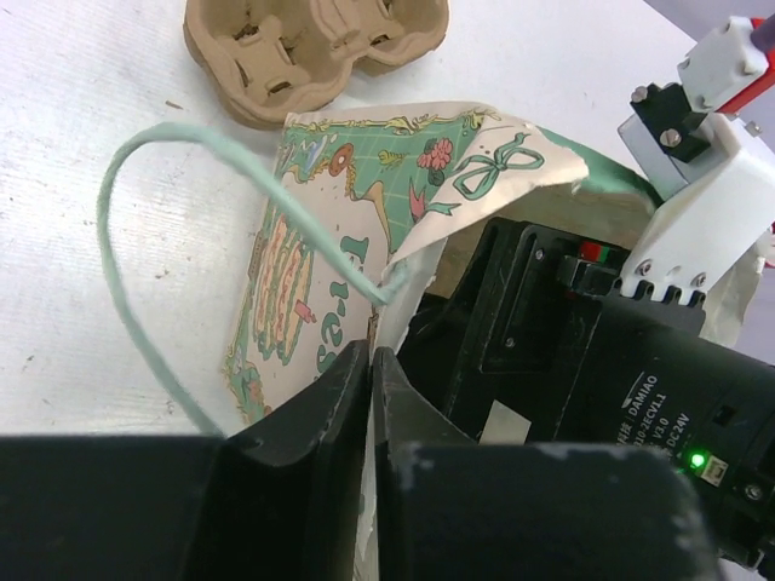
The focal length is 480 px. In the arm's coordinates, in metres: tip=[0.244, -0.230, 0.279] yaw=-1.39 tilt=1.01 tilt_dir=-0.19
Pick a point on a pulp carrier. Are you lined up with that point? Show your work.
Pulp carrier: at (304, 50)
Spot straight below the gripper: (216, 324)
Gap right in the picture: about 0.054 m
Gap up in the picture: about 0.215 m
Picture right, in the arm's axes = (cos(yaw), sin(yaw)) = (cos(-1.39), sin(-1.39)) = (0.180, -0.984)
Picture up, in the arm's axes = (-sin(yaw), cos(yaw)) = (0.984, 0.180)
Move = gap right * picture right + gap up * picture up = 0.054 * (0.180, -0.984) + 0.215 * (0.984, 0.180) = (0.221, -0.014) m
Target = tip + move = (0.244, -0.230) + (0.221, -0.014) = (0.465, -0.244) m
Distance to move = sqrt(0.221^2 + (-0.014)^2) = 0.221 m
Lined up (within 0.02 m)? 0.221 >= 0.02, so no
